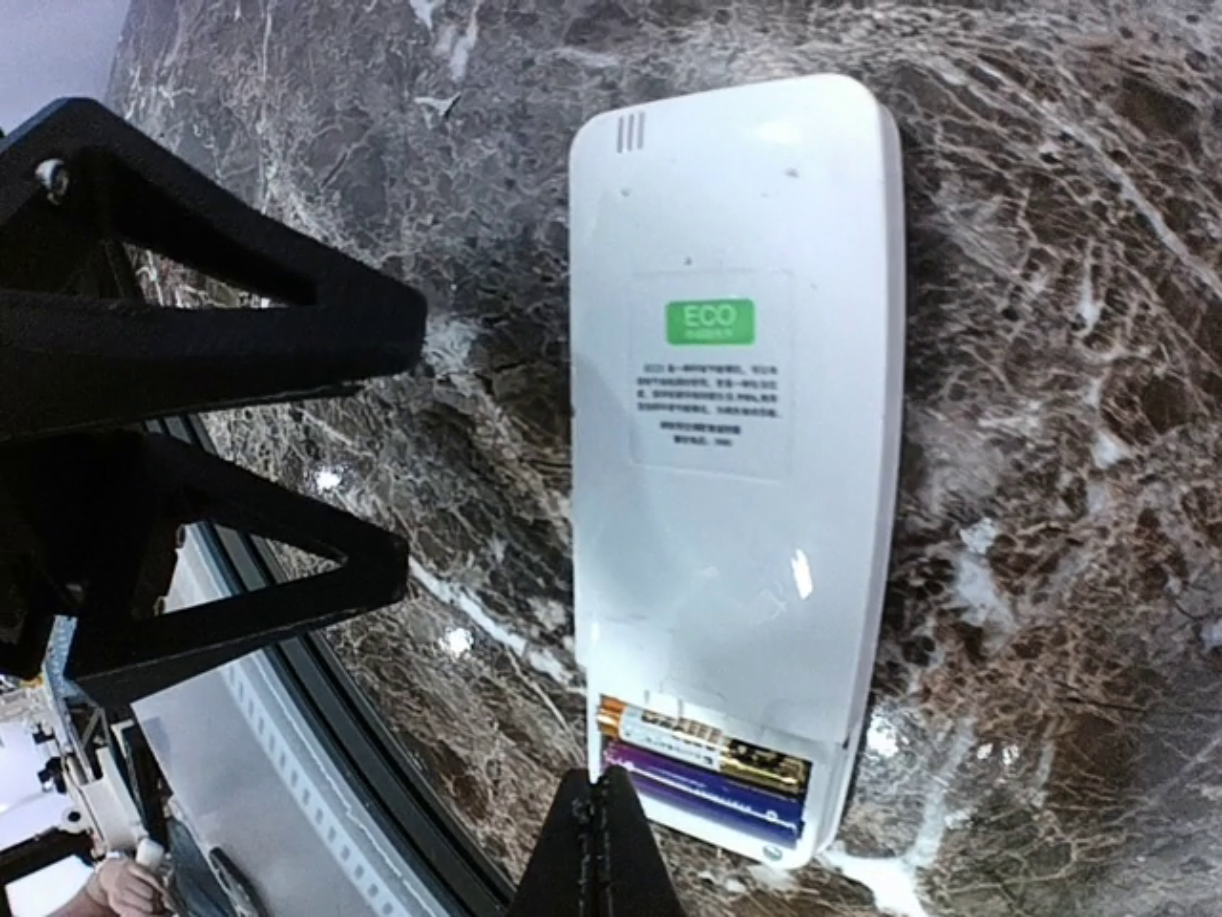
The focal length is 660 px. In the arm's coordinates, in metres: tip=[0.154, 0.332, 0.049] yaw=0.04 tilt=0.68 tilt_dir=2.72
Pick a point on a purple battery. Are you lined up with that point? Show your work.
Purple battery: at (760, 812)
Where the gripper would land if lowered vertically: (676, 723)
Error right in the image ≈ 0.018 m
Error up in the image ≈ -0.015 m
Image right, in the arm's axes = (cos(yaw), sin(yaw)) = (cos(0.04), sin(0.04)) = (0.999, 0.040)
Image up, in the arm's axes = (-sin(yaw), cos(yaw)) = (-0.040, 0.999)
Move = error right · image right + error up · image up = 0.018 · (0.999, 0.040) + (-0.015) · (-0.040, 0.999) = (0.019, -0.014) m
New position = tip + move = (0.154, 0.332) + (0.019, -0.014) = (0.173, 0.318) m
Distance to move = √(0.019² + (-0.014)²) = 0.024 m
Lined up (within 0.02 m)? 0.024 ≥ 0.02, so no
